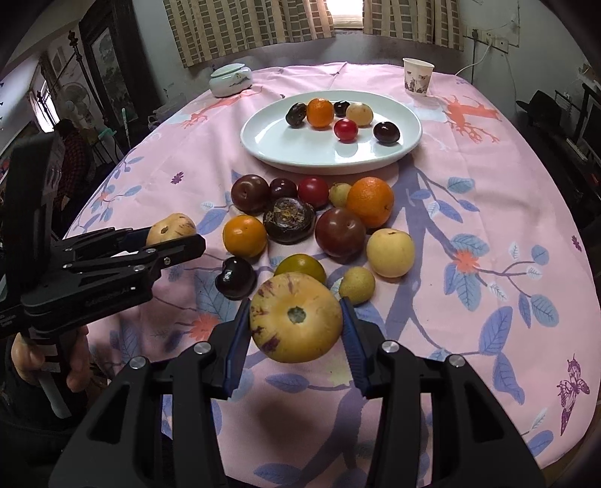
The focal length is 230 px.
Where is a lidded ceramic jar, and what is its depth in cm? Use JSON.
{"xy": [230, 80], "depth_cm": 51.9}
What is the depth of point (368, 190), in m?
0.182
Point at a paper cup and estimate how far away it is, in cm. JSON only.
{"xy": [417, 77], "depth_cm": 34.6}
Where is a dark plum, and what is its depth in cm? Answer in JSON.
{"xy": [340, 232], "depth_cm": 17.1}
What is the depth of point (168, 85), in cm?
119.1
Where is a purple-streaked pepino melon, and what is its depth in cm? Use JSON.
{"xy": [296, 317], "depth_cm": 9.9}
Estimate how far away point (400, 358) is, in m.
0.067
